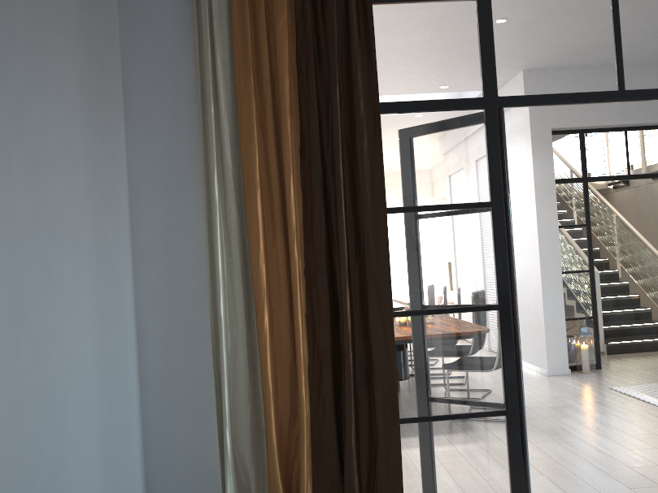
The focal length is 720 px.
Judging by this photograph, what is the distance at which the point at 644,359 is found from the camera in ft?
27.9

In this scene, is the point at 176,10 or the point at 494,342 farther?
the point at 494,342

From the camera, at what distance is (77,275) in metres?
2.40

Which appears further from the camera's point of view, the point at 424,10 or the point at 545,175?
the point at 545,175

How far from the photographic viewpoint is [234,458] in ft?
10.5

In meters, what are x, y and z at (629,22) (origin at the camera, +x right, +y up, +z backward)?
(1.53, 1.14, -3.66)

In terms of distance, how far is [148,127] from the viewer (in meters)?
3.29

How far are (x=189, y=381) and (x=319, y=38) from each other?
5.45 feet

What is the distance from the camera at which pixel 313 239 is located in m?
3.22

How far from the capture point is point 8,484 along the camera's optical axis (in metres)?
1.73

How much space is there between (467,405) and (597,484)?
1.20 metres

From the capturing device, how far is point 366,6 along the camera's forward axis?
323 cm

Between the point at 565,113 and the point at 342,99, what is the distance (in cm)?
537

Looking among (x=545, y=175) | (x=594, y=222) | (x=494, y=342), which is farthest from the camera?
(x=594, y=222)

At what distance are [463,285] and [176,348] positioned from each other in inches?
55.6

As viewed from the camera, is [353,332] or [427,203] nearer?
[353,332]

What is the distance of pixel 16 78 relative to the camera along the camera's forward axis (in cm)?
196

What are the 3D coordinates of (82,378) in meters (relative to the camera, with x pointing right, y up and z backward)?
(-0.81, -0.43, -2.39)

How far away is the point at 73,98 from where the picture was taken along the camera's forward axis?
8.16 ft

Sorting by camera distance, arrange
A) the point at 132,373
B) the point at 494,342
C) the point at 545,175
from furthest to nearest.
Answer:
the point at 545,175 > the point at 494,342 > the point at 132,373

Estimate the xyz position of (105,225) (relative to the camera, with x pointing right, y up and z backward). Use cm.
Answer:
(-87, 8, -281)

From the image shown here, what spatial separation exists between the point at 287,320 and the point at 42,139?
141 cm

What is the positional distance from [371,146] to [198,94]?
2.69 feet
